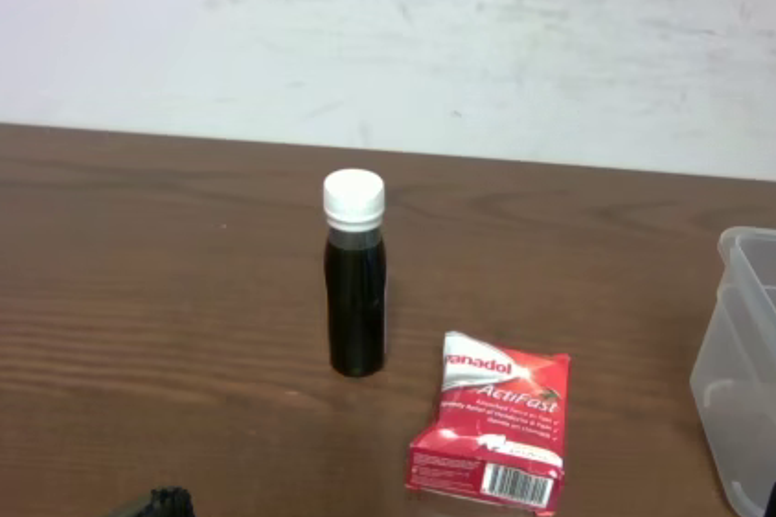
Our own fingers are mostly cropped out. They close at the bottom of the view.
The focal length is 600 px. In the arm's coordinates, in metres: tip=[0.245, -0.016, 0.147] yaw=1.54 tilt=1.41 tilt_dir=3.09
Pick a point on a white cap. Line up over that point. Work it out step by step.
White cap: at (353, 184)
Going straight down, the gripper lands: below the image
Error right in the image ≈ -0.049 m
Error up in the image ≈ 0.212 m
Image right, in the arm's axes = (cos(yaw), sin(yaw)) = (cos(1.54), sin(1.54)) = (0.031, 1.000)
Image up, in the arm's axes = (-sin(yaw), cos(yaw)) = (-1.000, 0.031)
Move = error right × image right + error up × image up = -0.049 × (0.031, 1.000) + 0.212 × (-1.000, 0.031) = (-0.214, -0.042) m
Target = tip + move = (0.245, -0.016) + (-0.214, -0.042) = (0.031, -0.058) m
Length of the move = √((-0.214)² + (-0.042)²) = 0.218 m
Lined up to begin with (within 0.02 m)? 0.218 ≥ 0.02, so no
